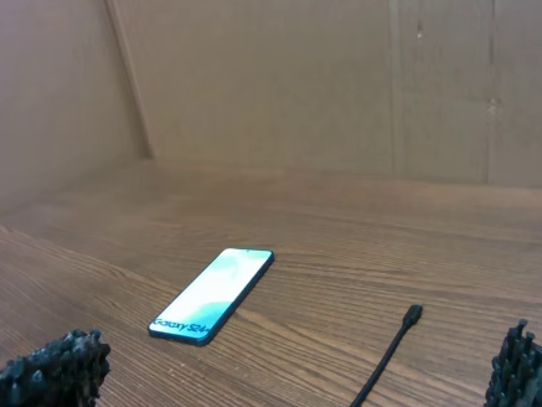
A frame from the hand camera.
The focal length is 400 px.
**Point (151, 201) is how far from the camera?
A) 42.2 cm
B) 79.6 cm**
B

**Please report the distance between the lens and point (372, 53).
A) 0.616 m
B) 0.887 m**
A

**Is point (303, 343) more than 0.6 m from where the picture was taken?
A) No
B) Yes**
A

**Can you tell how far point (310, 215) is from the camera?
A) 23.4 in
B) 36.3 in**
A

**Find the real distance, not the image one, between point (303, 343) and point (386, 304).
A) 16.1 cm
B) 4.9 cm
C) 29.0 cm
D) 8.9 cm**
D

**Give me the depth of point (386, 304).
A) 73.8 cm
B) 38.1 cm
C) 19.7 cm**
B

